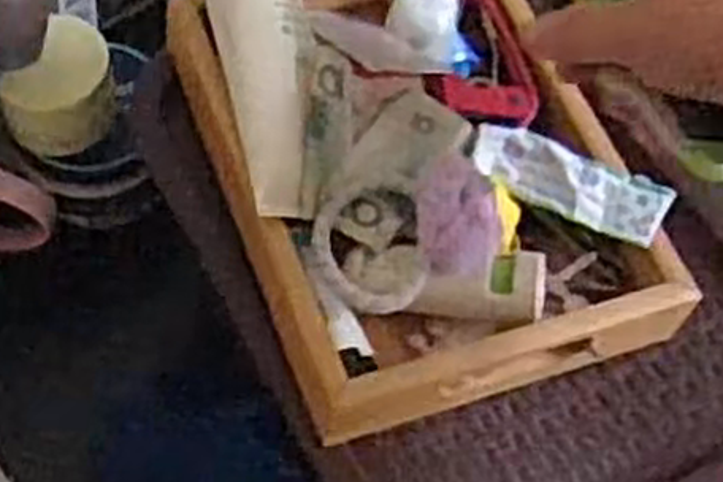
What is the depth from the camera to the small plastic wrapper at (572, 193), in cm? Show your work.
Opposite edges: (470, 144), (663, 223)
Real size across the line of sight ≈ 8.3 cm
Size in the image = √((663 - 470)² + (223 - 144)²) = 209 px
Focal length ≈ 1210 px
Depth = focal length · real size / size in the image = 1210 · 8.3 / 209 = 48.1 cm
